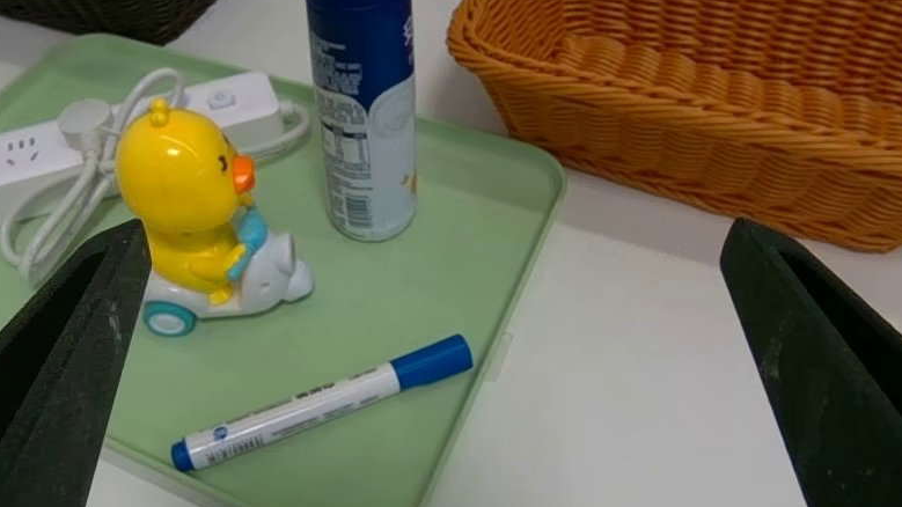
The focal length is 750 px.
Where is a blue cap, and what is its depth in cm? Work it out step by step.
Position in the image: (437, 361)
Edges: (397, 377), (468, 349)
Size in pixels = sqrt((468 - 397)^2 + (377 - 349)^2) = 76 px
True size: about 3.6 cm
Depth = focal length * true size / size in pixels = 750 * 3.6 / 76 = 35.5 cm
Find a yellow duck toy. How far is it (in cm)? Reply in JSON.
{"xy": [184, 176], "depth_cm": 31.3}
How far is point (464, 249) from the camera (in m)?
0.417
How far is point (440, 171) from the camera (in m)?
0.457
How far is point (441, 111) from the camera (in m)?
0.496
